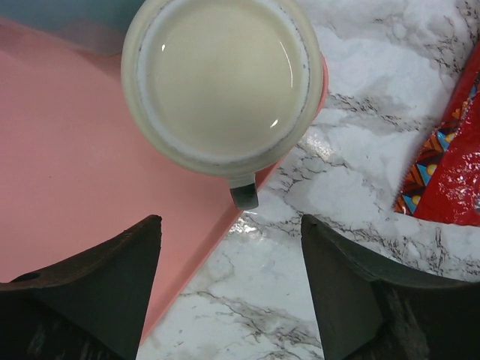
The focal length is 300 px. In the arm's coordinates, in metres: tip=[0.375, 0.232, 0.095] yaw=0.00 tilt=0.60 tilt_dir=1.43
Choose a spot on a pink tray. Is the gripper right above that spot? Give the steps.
Pink tray: pixel (82, 175)
Where the gripper would land: (224, 181)
Offset right in the picture ≈ -0.101 m
Offset up in the picture ≈ 0.007 m
Picture right, in the arm's axes = (cos(yaw), sin(yaw)) = (cos(0.00), sin(0.00)) = (1.000, 0.000)
Picture up, in the arm's axes = (-sin(yaw), cos(yaw)) = (0.000, 1.000)
Move = offset right * picture right + offset up * picture up = -0.101 * (1.000, 0.000) + 0.007 * (0.000, 1.000) = (-0.101, 0.007) m
Goal = tip + move = (0.375, 0.232) + (-0.101, 0.007) = (0.274, 0.239) m
Length of the move = sqrt((-0.101)^2 + 0.007^2) = 0.101 m
Lined up (within 0.02 m)? 0.101 >= 0.02, so no
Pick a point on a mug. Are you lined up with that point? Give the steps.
Mug: pixel (223, 76)
Where the gripper would land: (224, 181)
Offset right in the picture ≈ -0.002 m
Offset up in the picture ≈ 0.068 m
Picture right, in the arm's axes = (cos(yaw), sin(yaw)) = (cos(0.00), sin(0.00)) = (1.000, 0.000)
Picture up, in the arm's axes = (-sin(yaw), cos(yaw)) = (0.000, 1.000)
Move = offset right * picture right + offset up * picture up = -0.002 * (1.000, 0.000) + 0.068 * (0.000, 1.000) = (-0.002, 0.068) m
Goal = tip + move = (0.375, 0.232) + (-0.002, 0.068) = (0.373, 0.300) m
Length of the move = sqrt((-0.002)^2 + 0.068^2) = 0.068 m
Lined up (within 0.02 m)? 0.068 >= 0.02, so no
